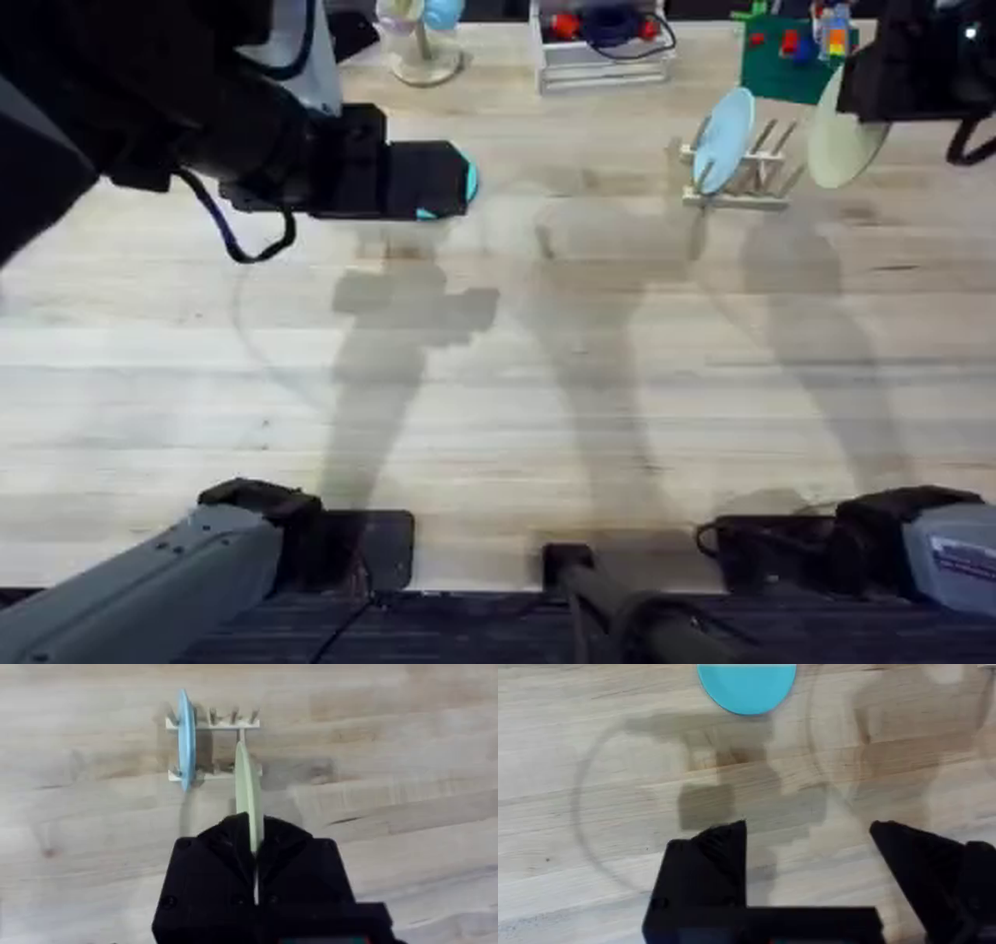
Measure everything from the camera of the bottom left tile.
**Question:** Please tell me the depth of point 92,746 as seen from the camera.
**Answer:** 14.8 inches

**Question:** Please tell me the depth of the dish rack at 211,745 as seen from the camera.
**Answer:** 15.6 inches

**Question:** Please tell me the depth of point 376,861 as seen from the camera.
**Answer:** 17.0 inches

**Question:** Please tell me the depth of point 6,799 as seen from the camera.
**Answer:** 14.2 inches

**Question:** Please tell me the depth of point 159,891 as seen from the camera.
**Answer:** 15.2 inches

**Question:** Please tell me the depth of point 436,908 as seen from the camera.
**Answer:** 17.5 inches

